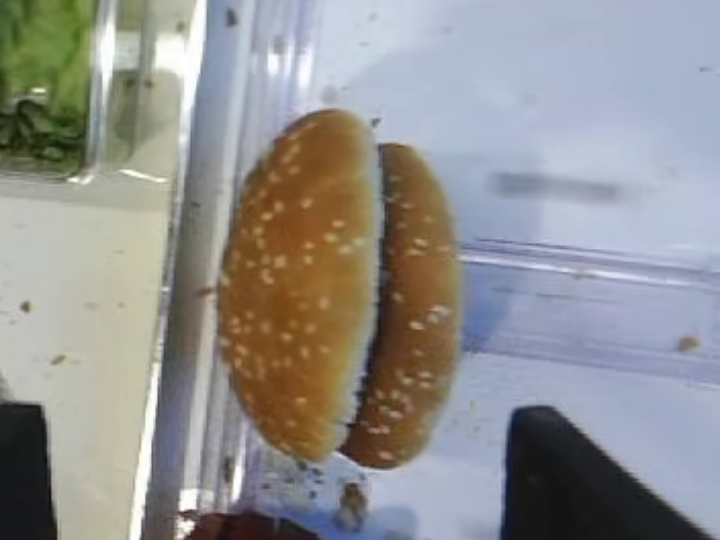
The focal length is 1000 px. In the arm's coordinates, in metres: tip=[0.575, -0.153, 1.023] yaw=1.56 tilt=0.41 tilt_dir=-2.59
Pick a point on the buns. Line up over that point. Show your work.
Buns: pixel (340, 283)
Spot straight below the gripper: (390, 329)
Gap right in the picture ~ -0.010 m
Gap up in the picture ~ 0.012 m
Picture right, in the arm's axes = (cos(yaw), sin(yaw)) = (cos(1.56), sin(1.56)) = (0.011, 1.000)
Picture up, in the arm's axes = (-sin(yaw), cos(yaw)) = (-1.000, 0.011)
Move = gap right * picture right + gap up * picture up = -0.010 * (0.011, 1.000) + 0.012 * (-1.000, 0.011) = (-0.012, -0.010) m
Goal = tip + move = (0.575, -0.153) + (-0.012, -0.010) = (0.563, -0.163) m
Distance to move = sqrt((-0.012)**2 + (-0.010)**2) = 0.016 m
Lined up before moving (within 0.02 m)? 0.016 < 0.02, so yes
